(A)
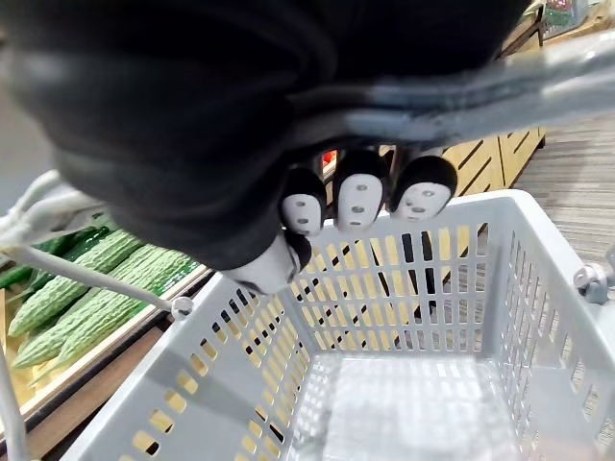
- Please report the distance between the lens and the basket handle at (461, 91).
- 6.0 cm or so.
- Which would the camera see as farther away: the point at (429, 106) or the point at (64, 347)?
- That would be the point at (64, 347).
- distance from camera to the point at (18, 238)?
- It's about 12.6 cm away.
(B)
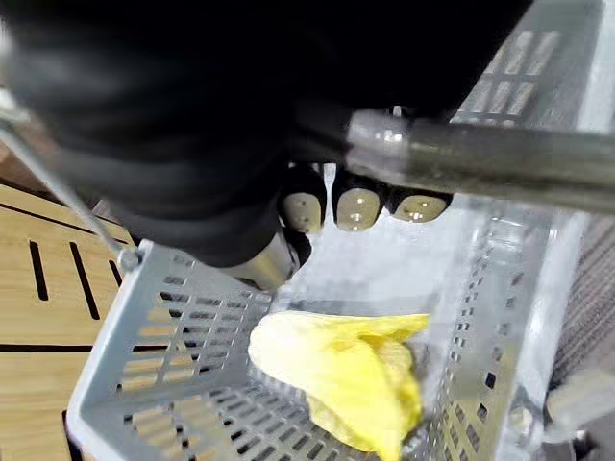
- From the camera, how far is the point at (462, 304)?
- Around 24.8 cm.
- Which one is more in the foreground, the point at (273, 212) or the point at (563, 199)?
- The point at (563, 199), by the look of it.
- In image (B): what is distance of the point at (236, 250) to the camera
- That's 7.7 cm.
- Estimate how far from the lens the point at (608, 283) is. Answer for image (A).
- 11.6 cm, roughly.
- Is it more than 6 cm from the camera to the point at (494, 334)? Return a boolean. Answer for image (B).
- true
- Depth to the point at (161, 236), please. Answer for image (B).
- Close to 6.6 cm.
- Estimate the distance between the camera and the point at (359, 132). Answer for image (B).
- About 6.4 cm from the camera.
